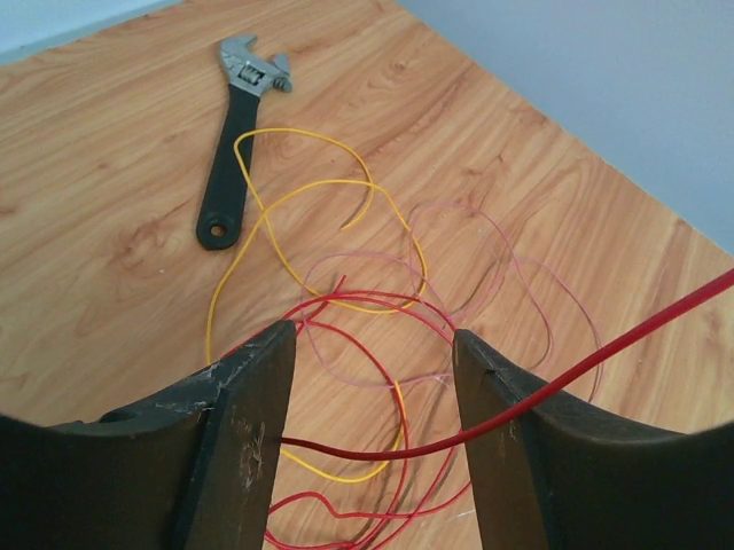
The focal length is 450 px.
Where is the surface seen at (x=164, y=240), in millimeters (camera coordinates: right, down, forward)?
(-119, -22, 254)

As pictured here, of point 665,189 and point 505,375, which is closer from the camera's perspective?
point 505,375

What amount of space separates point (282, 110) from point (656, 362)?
0.335 m

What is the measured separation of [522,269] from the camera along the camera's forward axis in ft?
1.086

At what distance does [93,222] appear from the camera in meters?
0.245

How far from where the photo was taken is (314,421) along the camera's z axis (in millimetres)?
233

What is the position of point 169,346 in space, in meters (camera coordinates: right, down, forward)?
(-0.104, 0.034, 0.227)

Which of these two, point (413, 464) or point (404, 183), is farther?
point (404, 183)

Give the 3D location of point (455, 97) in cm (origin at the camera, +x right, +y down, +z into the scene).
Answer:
(7.5, -16.5, 40.7)

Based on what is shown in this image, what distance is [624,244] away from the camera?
38.4 cm

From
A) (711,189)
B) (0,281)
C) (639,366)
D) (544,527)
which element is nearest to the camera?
(544,527)

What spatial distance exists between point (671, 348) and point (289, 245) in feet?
0.978

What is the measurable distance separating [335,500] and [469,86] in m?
0.374

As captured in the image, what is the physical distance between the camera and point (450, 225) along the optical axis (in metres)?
0.329

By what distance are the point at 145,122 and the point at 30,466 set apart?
0.978ft

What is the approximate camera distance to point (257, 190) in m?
0.289

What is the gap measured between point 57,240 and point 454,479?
0.247 meters

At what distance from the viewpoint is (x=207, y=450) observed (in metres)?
0.072

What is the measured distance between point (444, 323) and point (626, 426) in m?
0.217

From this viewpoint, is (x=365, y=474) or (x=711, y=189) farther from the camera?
(x=711, y=189)

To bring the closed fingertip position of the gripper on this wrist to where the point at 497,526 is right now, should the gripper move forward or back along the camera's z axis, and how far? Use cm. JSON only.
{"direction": "back", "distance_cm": 6.0}

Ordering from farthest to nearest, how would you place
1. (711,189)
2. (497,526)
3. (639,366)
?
(711,189) > (639,366) > (497,526)

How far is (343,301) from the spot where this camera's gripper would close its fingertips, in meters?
0.123

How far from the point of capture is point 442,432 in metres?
0.252

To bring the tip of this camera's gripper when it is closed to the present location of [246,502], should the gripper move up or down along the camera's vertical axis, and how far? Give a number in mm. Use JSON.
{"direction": "down", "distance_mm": 28}

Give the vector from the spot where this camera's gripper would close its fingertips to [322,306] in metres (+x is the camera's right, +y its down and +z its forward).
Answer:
(-0.029, -0.002, 0.116)

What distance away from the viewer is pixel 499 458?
0.286 ft
